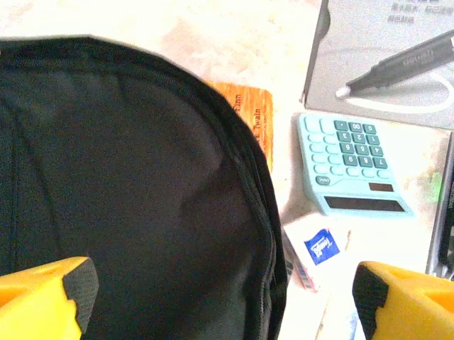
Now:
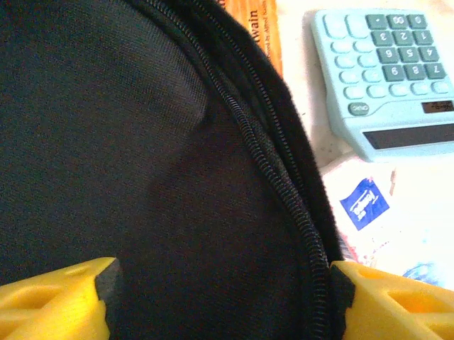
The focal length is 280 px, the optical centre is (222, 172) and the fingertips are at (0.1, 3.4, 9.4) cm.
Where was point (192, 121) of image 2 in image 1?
[212, 167]
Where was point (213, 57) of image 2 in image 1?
[228, 136]
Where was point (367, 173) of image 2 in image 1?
[326, 226]
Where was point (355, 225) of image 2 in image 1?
[313, 261]
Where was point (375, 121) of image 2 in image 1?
[334, 190]
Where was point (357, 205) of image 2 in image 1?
[316, 247]
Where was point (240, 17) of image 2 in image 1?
[248, 112]
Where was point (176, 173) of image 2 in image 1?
[198, 195]
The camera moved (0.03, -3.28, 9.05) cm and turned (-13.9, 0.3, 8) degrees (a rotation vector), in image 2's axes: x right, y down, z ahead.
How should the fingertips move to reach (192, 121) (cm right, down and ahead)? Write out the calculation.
In image 1: (212, 167)
Lens distortion: small
Without the rotation = (212, 167) rotated by (13.9, -0.3, -8) degrees = (205, 99)
Shift in y = 99 - 121 = -22 px
Pixels from centre = 99 - 172 = -73 px
Depth = (focal length * move down - pixels from centre * move ahead) / shift = (280 * (-3.28) - (-73) * 9.05) / (-22) = (-918.4 - (-660.65)) / (-22) = -257.75 / (-22) = 11.7 cm
Right of the camera = (x - centre x) * depth / focal length = (192 - 222) * 11.7 / 280 = -1.3 cm
Down from the camera = (y - centre y) * depth / focal length = (121 - 172) * 11.7 / 280 = -2.1 cm
Offset = (right, down, depth) - fingertips = (-1.3, -2.1, 11.7) - (0.1, 3.4, 9.4) = (-1.4, -5.5, 2.3) cm
Between the fingers? no
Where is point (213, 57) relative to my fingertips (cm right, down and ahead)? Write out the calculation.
In image 1: (228, 136)
Lens distortion: small
Without the rotation = (228, 136) rotated by (13.9, -0.3, -8) degrees = (217, 63)
Shift in y = 63 - 57 = 6 px, too small to triangulate
Estimated depth ~ 12.0 cm
Right of the camera = (x - centre x) * depth / focal length = (213 - 222) * 12.0 / 280 = -0.4 cm
Down from the camera = (y - centre y) * depth / focal length = (57 - 172) * 12.0 / 280 = -4.9 cm
Offset = (right, down, depth) - fingertips = (-0.4, -4.9, 12.0) - (0.1, 3.4, 9.4) = (-0.5, -8.3, 2.6) cm
Between the fingers? no
